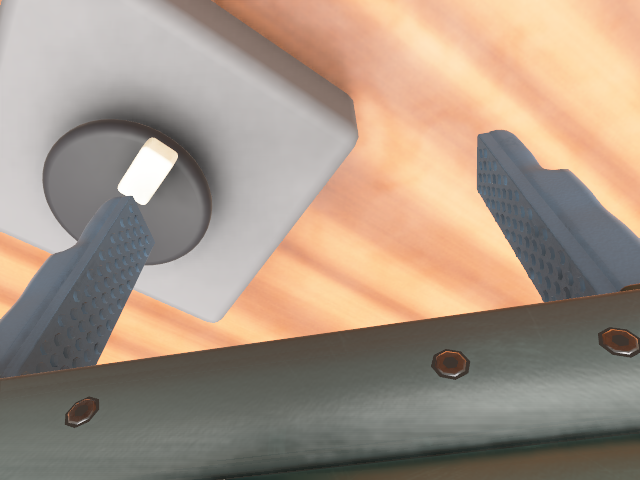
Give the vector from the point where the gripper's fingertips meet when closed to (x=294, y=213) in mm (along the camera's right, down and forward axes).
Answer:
(-7, 4, 61)

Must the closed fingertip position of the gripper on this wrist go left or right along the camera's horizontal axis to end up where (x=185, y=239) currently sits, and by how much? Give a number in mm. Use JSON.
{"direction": "left", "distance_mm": 51}

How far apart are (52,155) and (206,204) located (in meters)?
0.058

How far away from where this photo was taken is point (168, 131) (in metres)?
0.189

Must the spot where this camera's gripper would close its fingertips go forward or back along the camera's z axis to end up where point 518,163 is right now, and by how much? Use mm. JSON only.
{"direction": "back", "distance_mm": 31}

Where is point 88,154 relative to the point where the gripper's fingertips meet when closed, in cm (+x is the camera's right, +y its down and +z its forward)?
(-8.1, -1.6, 1.9)

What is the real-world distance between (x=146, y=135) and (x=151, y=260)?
0.058 metres

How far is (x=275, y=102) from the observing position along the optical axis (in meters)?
0.182

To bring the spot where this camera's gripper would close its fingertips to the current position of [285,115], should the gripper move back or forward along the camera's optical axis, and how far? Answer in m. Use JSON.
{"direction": "forward", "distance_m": 0.033}

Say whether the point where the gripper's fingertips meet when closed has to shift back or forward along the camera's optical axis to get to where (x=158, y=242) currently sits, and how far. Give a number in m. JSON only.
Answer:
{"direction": "forward", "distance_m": 0.043}

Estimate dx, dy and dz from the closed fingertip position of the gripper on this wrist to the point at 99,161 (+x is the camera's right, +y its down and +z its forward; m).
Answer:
(-0.078, -0.014, 0.021)

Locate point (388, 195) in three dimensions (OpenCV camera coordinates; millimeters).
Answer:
(39, -25, 263)

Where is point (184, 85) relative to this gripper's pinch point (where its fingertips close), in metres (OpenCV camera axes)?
(-0.047, -0.044, 0.026)

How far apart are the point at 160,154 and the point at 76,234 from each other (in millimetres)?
61

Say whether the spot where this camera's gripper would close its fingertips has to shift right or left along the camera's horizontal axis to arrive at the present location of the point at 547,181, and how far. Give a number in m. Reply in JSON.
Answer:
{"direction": "right", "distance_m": 0.060}

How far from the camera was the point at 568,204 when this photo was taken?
10.2cm

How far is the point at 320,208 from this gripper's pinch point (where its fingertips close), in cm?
11.7

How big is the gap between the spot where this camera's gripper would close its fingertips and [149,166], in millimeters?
58

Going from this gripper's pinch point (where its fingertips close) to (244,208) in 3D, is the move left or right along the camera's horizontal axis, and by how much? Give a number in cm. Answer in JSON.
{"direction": "left", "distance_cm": 2.9}

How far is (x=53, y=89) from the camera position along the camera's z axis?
0.588 feet
